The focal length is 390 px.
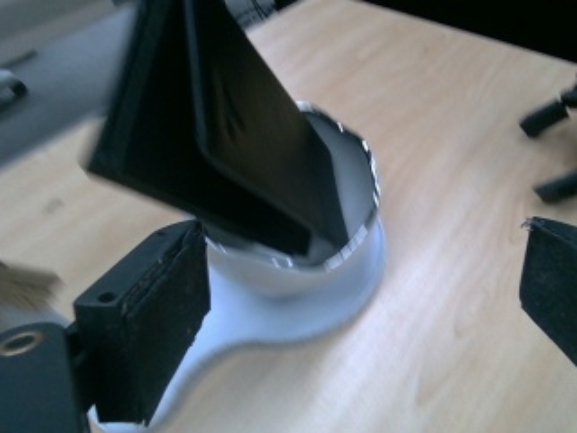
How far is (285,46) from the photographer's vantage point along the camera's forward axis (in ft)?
1.80

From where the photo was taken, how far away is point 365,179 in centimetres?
28.0

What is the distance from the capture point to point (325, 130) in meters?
0.29

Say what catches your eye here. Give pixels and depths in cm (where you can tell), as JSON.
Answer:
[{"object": "cup", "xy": [347, 248], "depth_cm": 24.4}, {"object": "slab", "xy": [211, 116]}]

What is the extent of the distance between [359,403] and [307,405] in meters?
0.03

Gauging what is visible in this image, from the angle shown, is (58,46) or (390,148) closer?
(390,148)

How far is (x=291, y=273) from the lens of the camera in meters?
0.23

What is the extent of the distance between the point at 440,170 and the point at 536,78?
0.20 m

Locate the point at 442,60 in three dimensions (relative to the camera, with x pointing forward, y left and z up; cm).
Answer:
(48.5, -19.8, 20.0)

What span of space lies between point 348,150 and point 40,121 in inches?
62.00

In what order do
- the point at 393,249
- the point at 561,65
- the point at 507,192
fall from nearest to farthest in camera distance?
the point at 393,249
the point at 507,192
the point at 561,65

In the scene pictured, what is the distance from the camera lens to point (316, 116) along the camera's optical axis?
0.29 meters

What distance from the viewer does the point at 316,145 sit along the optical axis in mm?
285

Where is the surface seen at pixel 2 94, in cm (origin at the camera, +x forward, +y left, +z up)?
(157.9, 108.0, 46.3)

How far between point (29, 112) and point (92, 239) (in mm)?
1482

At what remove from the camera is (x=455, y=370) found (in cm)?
25.4

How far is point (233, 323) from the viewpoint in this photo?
0.29 m
